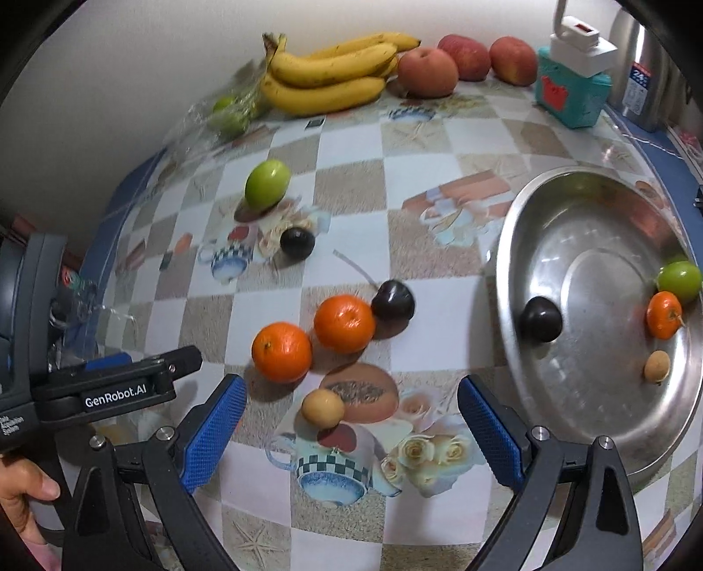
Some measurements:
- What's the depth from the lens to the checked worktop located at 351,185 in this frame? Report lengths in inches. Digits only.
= 8.8
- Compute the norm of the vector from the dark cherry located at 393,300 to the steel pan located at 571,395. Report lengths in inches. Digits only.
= 5.5
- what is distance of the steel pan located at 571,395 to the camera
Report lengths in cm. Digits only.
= 12.5
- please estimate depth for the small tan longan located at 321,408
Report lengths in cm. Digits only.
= 14.9
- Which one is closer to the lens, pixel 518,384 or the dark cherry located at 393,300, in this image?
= pixel 518,384
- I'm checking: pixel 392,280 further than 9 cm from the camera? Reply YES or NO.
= YES
